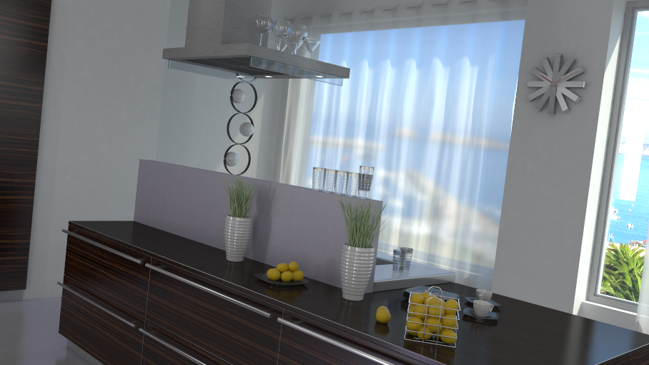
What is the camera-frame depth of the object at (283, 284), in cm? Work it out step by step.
Opposite edges: (254, 276), (308, 282)
True span across the view ≈ 26.2 cm
Span in pixels = √((308 − 254)² + (282 − 276)²) = 54 px
Focal length ≈ 630 px
Depth = focal length × true span / span in pixels = 630 × 26.2 / 54 = 305.7 cm
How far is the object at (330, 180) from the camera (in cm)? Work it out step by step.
Opposite edges: (330, 168), (328, 192)
True span across the view ≈ 12.1 cm
Span in pixels = √((330 − 328)² + (192 − 168)²) = 24 px
Depth = focal length × true span / span in pixels = 630 × 12.1 / 24 = 317.6 cm
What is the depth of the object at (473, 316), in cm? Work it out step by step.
Opposite edges: (463, 312), (498, 317)
True span across the view ≈ 15.8 cm
Span in pixels = √((498 − 463)² + (317 − 312)²) = 35 px
Depth = focal length × true span / span in pixels = 630 × 15.8 / 35 = 284.4 cm
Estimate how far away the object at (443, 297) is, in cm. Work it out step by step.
Opposite edges: (402, 295), (459, 296)
True span across the view ≈ 27.2 cm
Span in pixels = √((459 − 402)² + (296 − 295)²) = 57 px
Depth = focal length × true span / span in pixels = 630 × 27.2 / 57 = 300.6 cm
